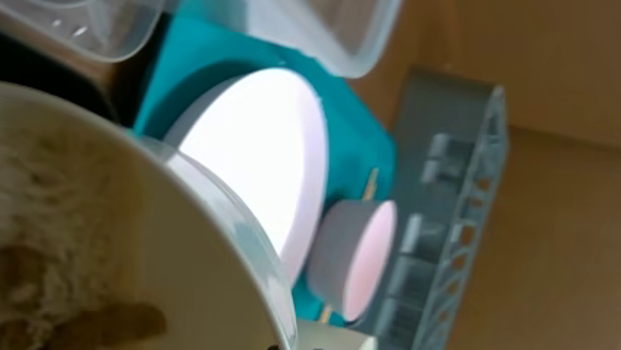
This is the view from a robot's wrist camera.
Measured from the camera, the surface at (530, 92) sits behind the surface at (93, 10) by 73.9 centimetres.
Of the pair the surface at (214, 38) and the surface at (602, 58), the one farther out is the surface at (602, 58).
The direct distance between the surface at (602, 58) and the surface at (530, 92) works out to 19.2 centimetres.
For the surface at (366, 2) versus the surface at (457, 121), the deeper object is the surface at (457, 121).
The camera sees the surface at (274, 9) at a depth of 10.6 centimetres.
